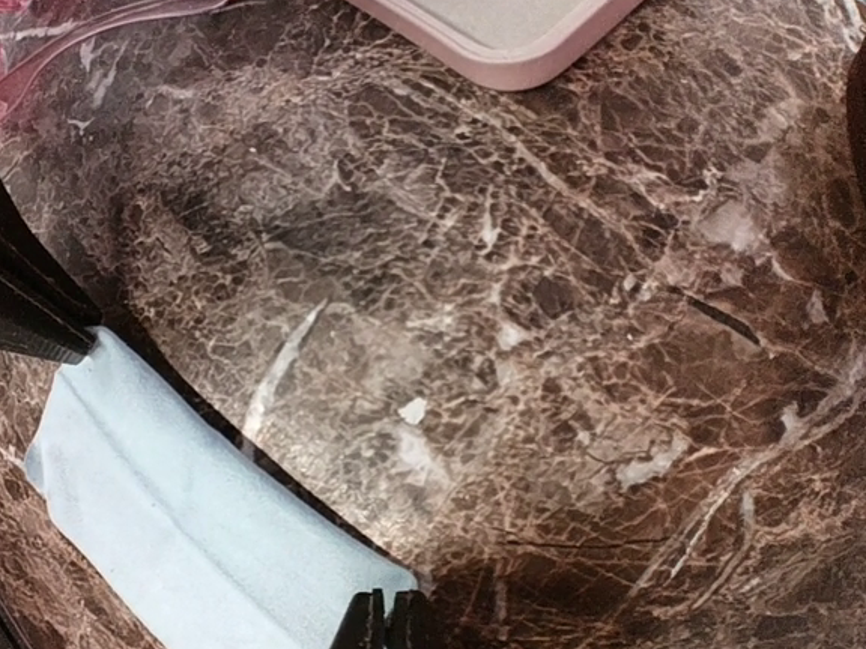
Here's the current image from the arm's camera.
Determine whether the pink case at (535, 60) is positioned to the right of the gripper in the frame. Yes or no? Answer: yes
How far should the fingers shift up or down, in the wrist frame, to be in line with the pink case? Use millimetres. Answer: 101 up
What's the along-axis gap between the gripper tips and the pink case? Use millimetres. Leave out the unit. Answer: 40
